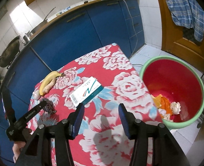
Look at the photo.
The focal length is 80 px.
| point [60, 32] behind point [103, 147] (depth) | 0.300 m. |
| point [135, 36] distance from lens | 0.888 m. |
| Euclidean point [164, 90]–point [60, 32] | 0.723 m. |
